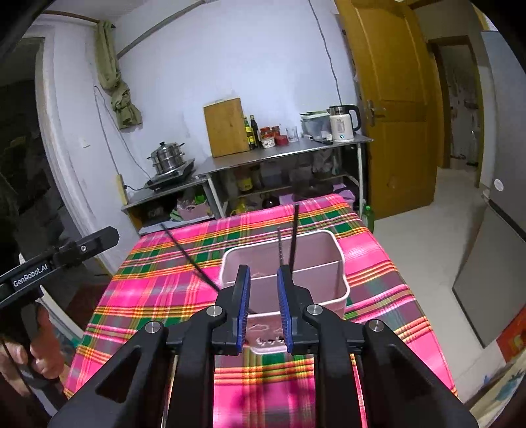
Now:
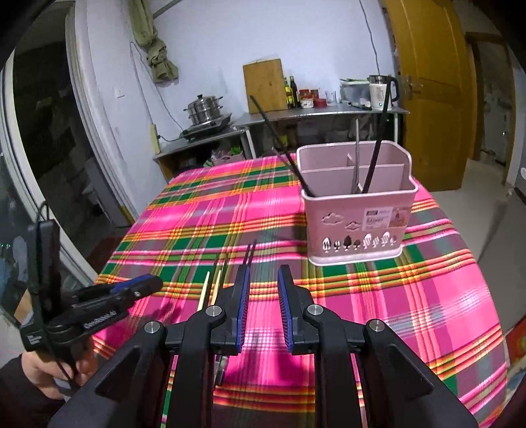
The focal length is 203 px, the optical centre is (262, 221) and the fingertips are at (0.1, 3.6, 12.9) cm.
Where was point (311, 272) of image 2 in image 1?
[252, 361]
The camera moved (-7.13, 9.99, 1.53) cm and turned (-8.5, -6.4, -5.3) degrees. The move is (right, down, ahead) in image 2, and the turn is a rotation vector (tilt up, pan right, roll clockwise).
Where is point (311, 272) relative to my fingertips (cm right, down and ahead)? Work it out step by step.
Match in image 1: (252, 361)
Lens distortion: too large to triangulate
Estimated depth ≈ 26.9 cm
Right of the camera ≈ 6.9 cm
Down from the camera ≈ 7.1 cm
From the fingertips = (right, down, depth) - fingertips = (6.9, 7.1, 26.9) - (0.1, 3.6, 12.9) = (6.8, 3.5, 14.0) cm
Is that point where the fingertips would close? no
